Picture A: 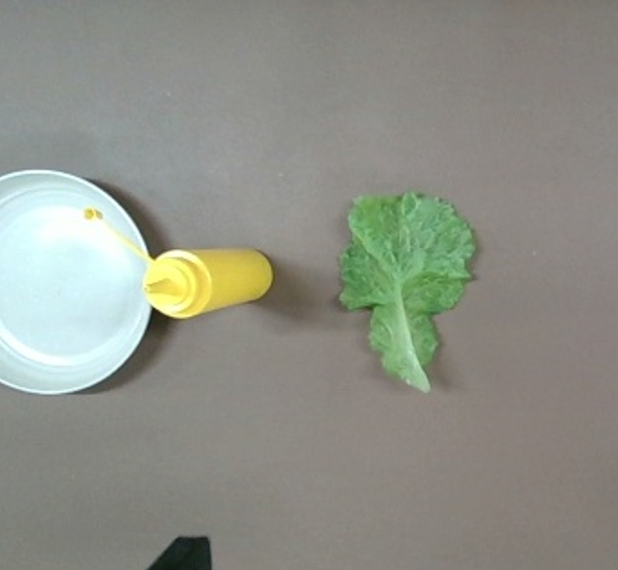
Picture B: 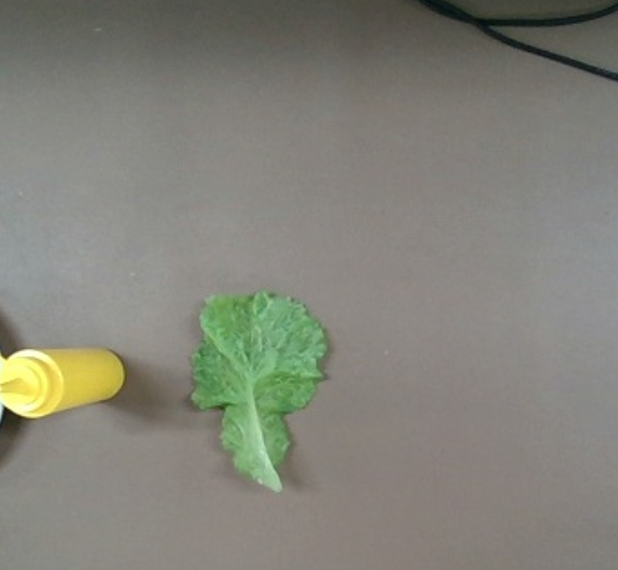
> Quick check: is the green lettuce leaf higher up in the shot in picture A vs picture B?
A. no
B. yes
B. yes
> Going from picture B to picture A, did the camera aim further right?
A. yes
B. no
B. no
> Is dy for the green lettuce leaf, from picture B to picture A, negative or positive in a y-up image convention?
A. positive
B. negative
A. positive
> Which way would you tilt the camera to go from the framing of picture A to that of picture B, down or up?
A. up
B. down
A. up
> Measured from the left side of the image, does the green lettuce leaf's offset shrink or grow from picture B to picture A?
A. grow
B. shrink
A. grow
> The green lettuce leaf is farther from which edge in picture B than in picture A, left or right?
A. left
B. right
B. right
